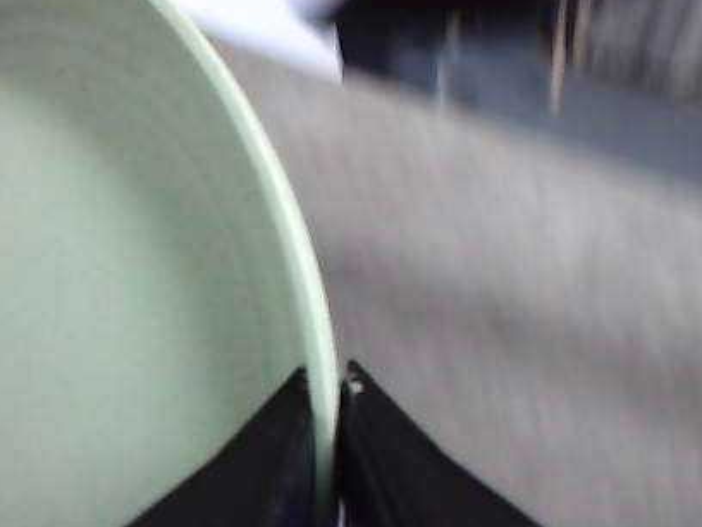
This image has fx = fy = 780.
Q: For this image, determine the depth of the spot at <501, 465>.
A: About 46.7cm.
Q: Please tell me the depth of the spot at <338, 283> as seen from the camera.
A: About 57.7cm.
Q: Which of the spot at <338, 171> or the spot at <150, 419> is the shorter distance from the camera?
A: The spot at <150, 419>.
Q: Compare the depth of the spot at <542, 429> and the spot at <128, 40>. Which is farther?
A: The spot at <542, 429>.
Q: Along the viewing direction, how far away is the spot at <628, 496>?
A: About 46.5cm.
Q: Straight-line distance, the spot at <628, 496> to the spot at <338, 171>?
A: About 36.5cm.
